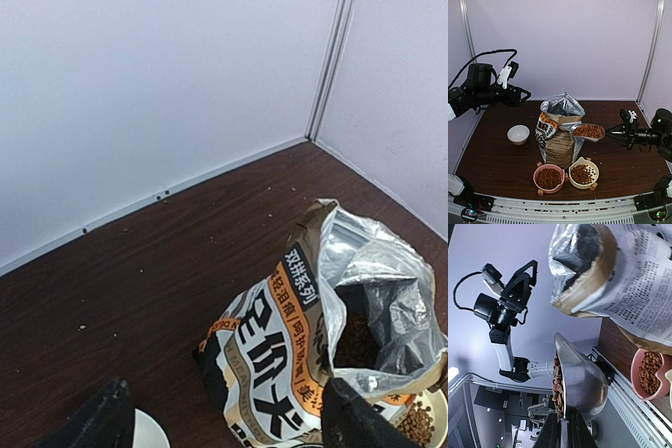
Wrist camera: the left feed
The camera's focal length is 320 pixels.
Left or right of the claw is the bag at column 310, row 327?
(A) right (B) left
A

would 0.12 m of forward travel leave the gripper short of the bag at column 310, row 327
(A) No (B) Yes
A

